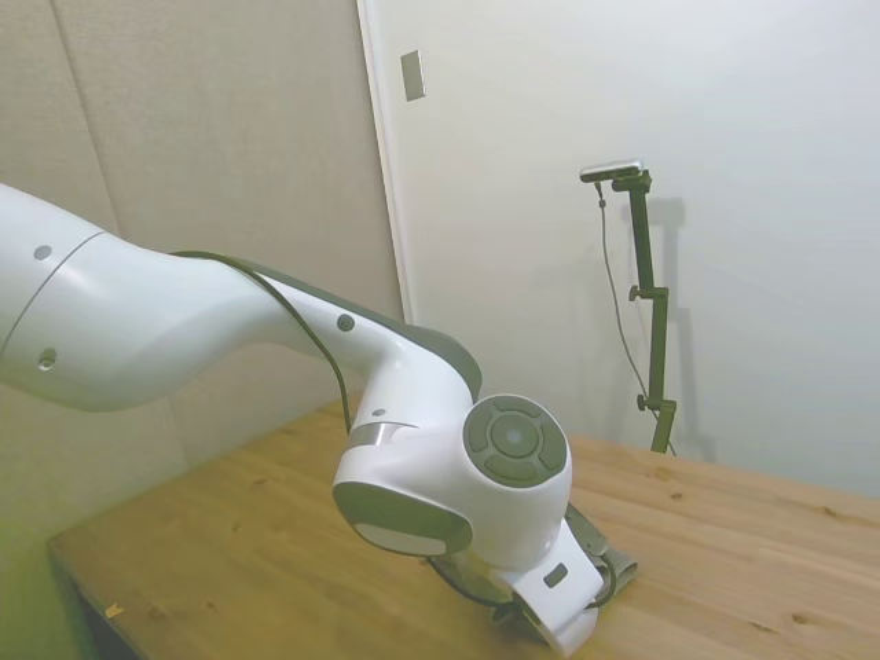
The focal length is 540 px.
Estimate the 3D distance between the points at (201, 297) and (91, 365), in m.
0.07
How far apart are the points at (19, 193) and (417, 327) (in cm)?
28.1
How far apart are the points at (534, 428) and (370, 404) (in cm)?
13.6
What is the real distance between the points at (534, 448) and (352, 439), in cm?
14.4
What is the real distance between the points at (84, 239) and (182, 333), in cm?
7.7
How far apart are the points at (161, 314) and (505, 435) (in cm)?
22.8
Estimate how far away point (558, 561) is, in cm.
44.2
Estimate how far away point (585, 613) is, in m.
0.45
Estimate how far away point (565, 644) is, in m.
0.44
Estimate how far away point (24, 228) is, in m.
0.30
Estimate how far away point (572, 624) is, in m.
0.44
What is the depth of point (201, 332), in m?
0.34
